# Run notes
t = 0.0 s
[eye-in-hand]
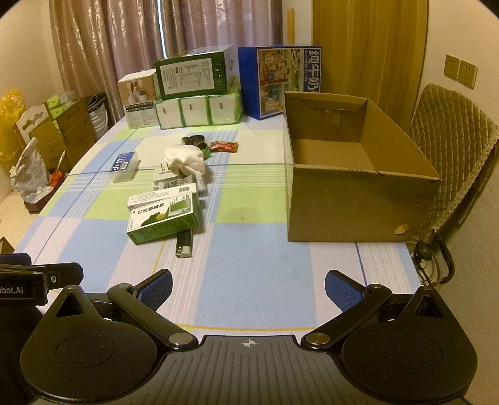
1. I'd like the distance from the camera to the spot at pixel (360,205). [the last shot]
28.0 cm
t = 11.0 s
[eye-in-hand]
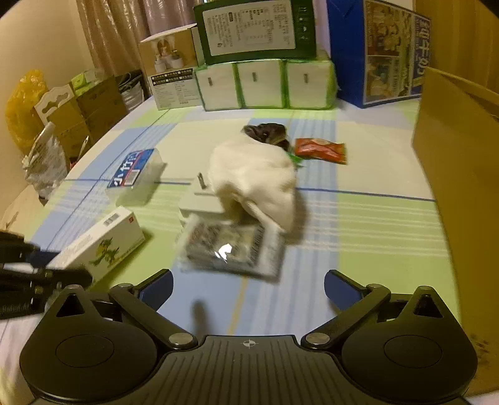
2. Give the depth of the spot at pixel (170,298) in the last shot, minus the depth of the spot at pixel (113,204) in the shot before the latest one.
-24.9 cm
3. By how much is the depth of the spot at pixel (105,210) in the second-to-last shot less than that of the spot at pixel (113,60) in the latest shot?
85.7 cm
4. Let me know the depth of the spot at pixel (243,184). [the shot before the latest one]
45.2 cm
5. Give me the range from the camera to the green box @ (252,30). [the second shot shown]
29.8 cm
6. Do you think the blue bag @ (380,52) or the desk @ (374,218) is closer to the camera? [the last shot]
The desk
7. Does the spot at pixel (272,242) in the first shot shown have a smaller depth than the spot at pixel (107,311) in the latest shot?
No
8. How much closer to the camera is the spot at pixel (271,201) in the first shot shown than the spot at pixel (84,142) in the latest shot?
48.3 cm
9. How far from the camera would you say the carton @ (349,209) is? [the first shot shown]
28.6 cm
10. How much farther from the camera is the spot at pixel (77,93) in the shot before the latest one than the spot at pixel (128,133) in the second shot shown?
98.5 cm
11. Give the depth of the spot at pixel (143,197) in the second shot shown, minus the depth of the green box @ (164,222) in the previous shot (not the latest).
-6.3 cm
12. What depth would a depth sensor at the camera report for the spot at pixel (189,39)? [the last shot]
35.0 cm
